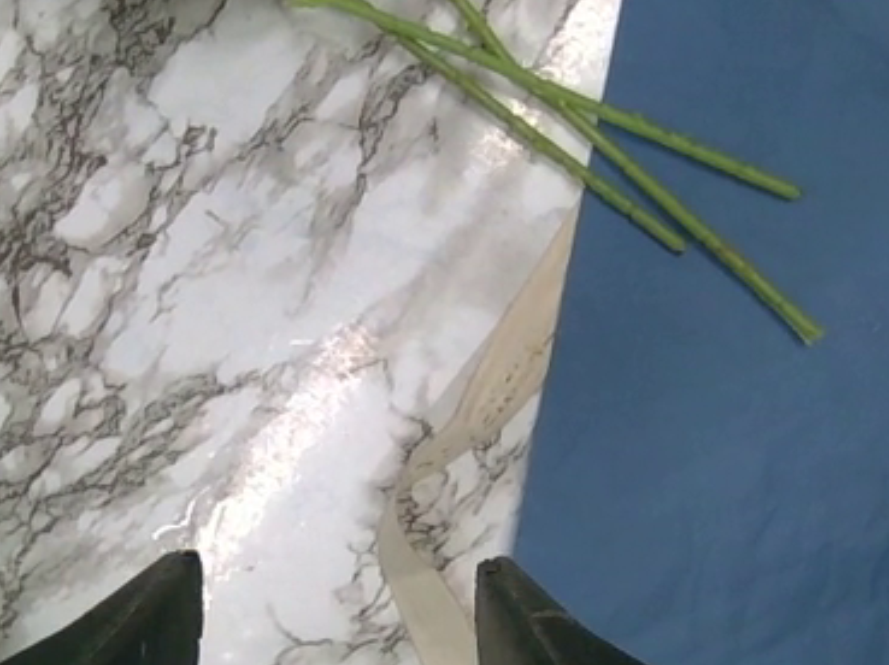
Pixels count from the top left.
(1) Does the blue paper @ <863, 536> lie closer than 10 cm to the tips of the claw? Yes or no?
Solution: No
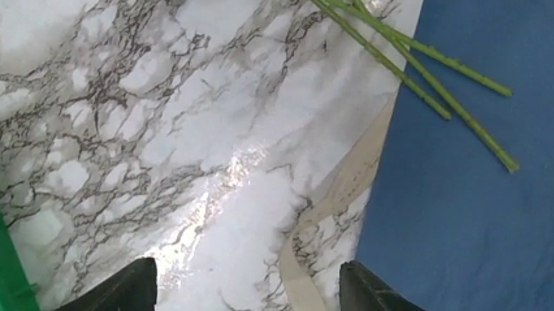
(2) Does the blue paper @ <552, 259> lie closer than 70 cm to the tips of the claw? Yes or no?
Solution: Yes
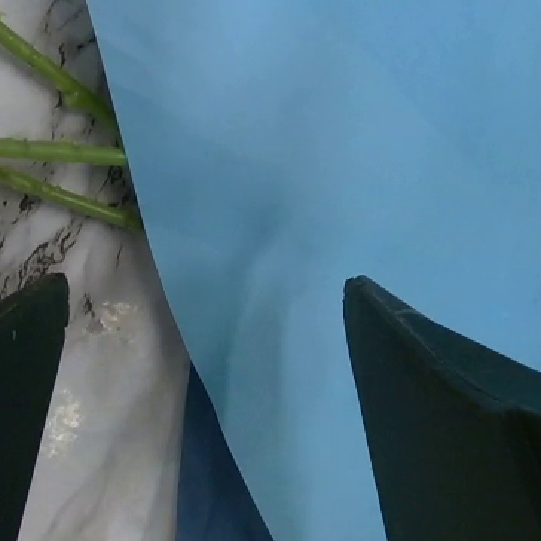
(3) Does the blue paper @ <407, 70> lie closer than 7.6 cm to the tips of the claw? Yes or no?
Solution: No
